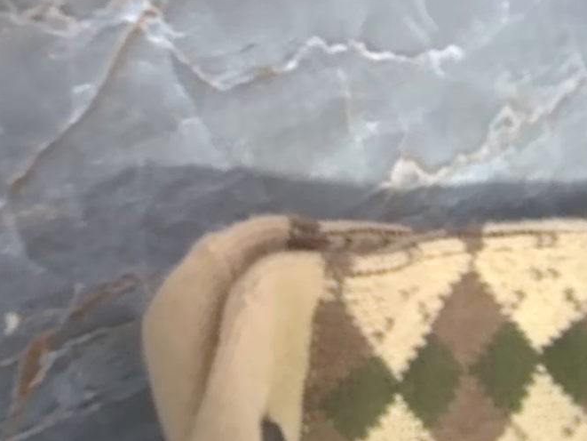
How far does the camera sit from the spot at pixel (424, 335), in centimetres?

Somewhere near 11.3cm.

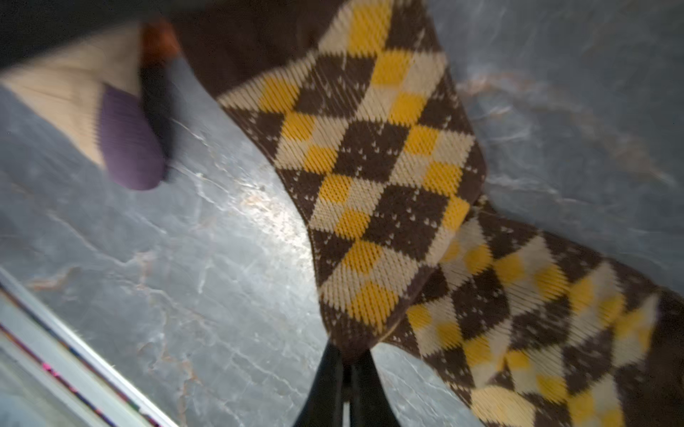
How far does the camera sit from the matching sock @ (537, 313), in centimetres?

Somewhere near 11.3cm.

